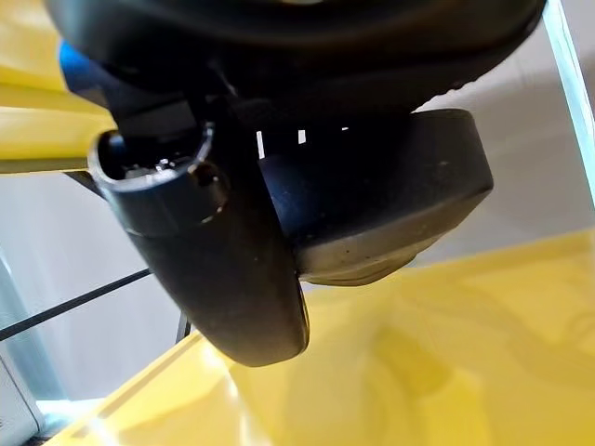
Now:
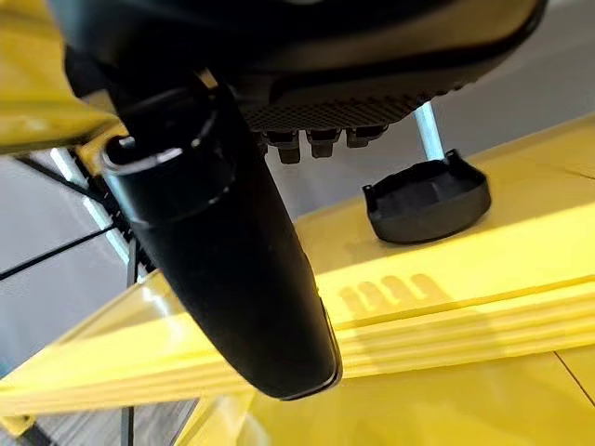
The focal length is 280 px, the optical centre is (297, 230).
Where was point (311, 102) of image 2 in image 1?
on the gripper
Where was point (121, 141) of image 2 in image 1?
on the gripper
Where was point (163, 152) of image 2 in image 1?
moved
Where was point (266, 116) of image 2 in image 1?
on the gripper
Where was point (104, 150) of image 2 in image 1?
on the gripper
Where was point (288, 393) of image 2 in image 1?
on the gripper
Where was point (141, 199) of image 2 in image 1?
on the gripper
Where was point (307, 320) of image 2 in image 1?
on the gripper
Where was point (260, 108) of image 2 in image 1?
on the gripper
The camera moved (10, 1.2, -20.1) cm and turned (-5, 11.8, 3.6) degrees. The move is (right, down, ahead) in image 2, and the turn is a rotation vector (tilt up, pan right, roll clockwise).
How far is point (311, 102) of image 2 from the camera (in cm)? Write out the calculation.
Match in image 1: it moves with the camera, so can't triangulate
Depth ≈ 6.1 cm
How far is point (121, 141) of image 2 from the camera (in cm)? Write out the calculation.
Match in image 1: it moves with the camera, so can't triangulate
Depth ≈ 5.2 cm
